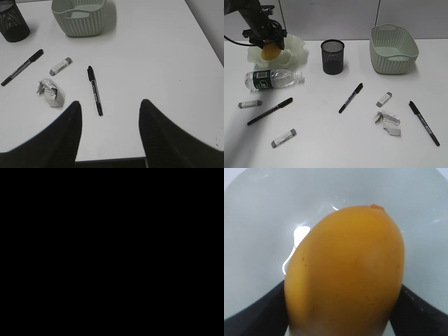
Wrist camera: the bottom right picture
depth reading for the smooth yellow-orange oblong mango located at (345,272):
0.08 m
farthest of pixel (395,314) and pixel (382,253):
pixel (395,314)
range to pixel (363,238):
0.08 m
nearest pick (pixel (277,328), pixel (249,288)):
pixel (277,328)
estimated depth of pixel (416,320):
0.08 m
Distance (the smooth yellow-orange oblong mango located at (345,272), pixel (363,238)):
0.02 m
